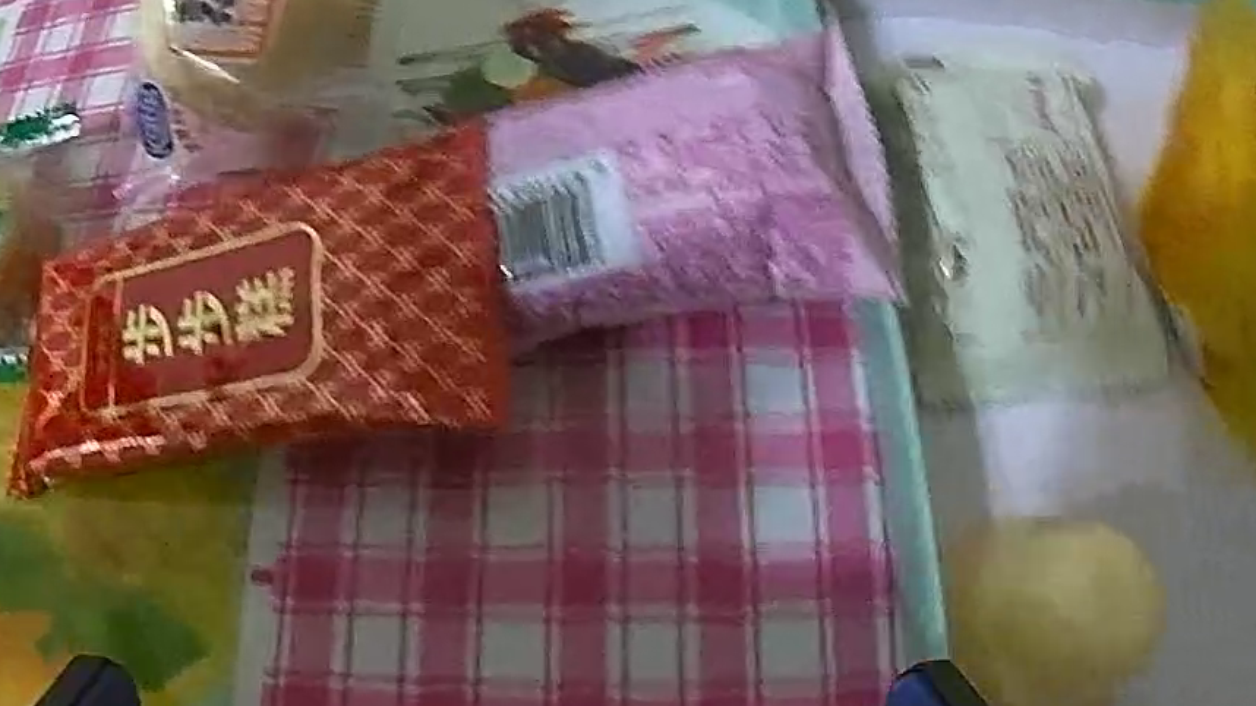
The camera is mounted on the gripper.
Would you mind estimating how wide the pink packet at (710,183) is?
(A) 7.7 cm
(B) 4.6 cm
B
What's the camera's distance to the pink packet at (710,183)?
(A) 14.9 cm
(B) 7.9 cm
A
